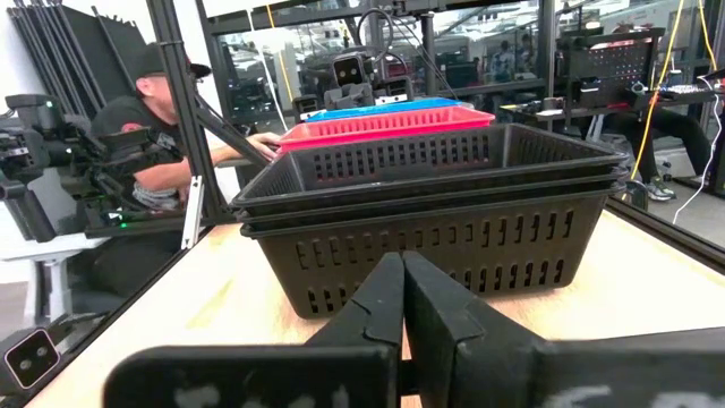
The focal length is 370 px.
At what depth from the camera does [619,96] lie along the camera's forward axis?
2.28 metres

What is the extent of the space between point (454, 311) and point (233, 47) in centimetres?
451.8

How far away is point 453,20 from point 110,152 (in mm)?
3671

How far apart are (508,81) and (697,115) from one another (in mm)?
1562

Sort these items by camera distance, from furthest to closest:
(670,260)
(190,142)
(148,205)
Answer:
(148,205) > (190,142) > (670,260)

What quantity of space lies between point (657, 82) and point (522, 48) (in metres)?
1.51

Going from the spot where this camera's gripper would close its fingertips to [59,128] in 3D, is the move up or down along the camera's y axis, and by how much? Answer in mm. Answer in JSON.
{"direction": "up", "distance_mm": 173}

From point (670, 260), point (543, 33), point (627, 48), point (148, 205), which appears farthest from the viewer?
point (543, 33)

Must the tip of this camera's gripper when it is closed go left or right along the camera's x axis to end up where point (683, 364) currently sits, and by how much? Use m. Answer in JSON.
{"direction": "right", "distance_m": 0.019}

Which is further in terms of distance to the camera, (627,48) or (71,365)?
(627,48)

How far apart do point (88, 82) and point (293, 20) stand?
194.9 cm

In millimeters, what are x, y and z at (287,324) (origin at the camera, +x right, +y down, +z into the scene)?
(-93, 137, 416)

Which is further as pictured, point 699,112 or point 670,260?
point 699,112

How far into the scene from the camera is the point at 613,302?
14.89 inches

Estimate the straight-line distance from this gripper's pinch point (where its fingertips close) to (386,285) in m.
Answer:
0.03

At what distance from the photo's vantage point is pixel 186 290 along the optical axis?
519 mm

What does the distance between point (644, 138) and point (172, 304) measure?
333.7 centimetres

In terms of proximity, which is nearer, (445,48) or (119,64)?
(119,64)

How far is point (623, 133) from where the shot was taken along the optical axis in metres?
3.02

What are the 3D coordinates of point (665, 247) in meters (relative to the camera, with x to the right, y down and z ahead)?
(0.376, 0.056, 0.462)

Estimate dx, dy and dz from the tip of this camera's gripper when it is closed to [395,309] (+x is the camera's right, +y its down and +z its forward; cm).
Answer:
(-0.5, 0.2, -3.9)

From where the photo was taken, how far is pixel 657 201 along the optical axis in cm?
276.8

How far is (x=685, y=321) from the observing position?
1.118ft

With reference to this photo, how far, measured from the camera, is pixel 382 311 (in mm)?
68

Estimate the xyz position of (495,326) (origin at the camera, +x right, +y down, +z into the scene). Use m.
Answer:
(0.022, 0.021, 0.063)

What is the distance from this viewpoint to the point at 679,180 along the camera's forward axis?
3.07m

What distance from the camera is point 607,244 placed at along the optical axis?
0.49 meters
